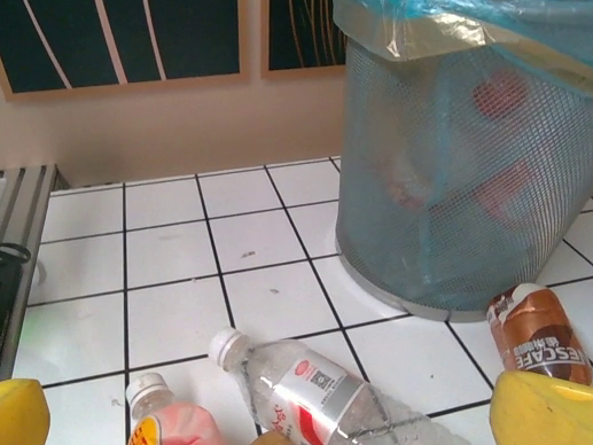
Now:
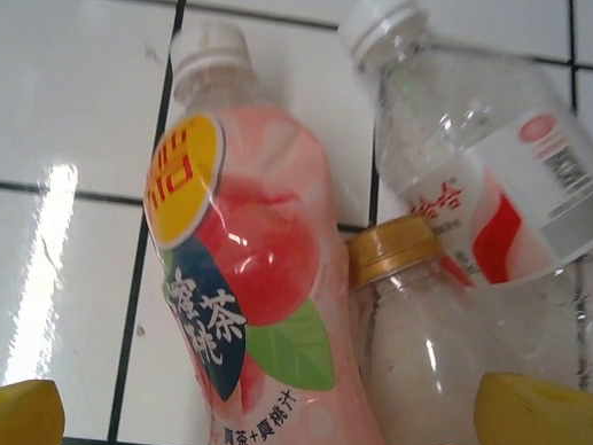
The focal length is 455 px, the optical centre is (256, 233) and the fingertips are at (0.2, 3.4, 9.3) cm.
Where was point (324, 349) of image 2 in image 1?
out of view
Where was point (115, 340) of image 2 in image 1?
out of view
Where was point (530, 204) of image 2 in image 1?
[311, 402]
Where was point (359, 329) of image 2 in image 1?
out of view
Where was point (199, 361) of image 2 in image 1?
out of view
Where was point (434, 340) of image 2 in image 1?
out of view
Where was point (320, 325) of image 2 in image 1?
out of view
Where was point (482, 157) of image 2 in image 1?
[283, 389]
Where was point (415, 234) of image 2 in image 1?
[272, 439]
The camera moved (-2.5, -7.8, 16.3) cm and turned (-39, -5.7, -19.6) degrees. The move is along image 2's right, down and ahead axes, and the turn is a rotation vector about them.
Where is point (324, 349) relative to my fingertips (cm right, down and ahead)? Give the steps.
Match in image 1: out of view, so can't triangulate
Estimated depth ~ 12.9 cm
Right of the camera = (x - centre x) * depth / focal length = (324 - 256) * 12.9 / 455 = 1.9 cm
Down from the camera = (y - centre y) * depth / focal length = (349 - 233) * 12.9 / 455 = 3.3 cm
Offset = (right, down, depth) - fingertips = (1.9, 3.3, 12.9) - (0.2, 3.4, 9.3) = (1.7, -0.1, 3.6) cm
If I closed now, would that point be between the fingertips? no
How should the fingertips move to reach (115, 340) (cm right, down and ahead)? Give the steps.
Match in image 1: out of view, so can't triangulate
Estimated depth ~ 18.6 cm
Right of the camera = (x - centre x) * depth / focal length = (115 - 256) * 18.6 / 455 = -5.8 cm
Down from the camera = (y - centre y) * depth / focal length = (340 - 233) * 18.6 / 455 = 4.4 cm
Offset = (right, down, depth) - fingertips = (-5.8, 4.4, 18.6) - (0.2, 3.4, 9.3) = (-6.0, 1.0, 9.3) cm
If I closed now, would that point be between the fingertips? no
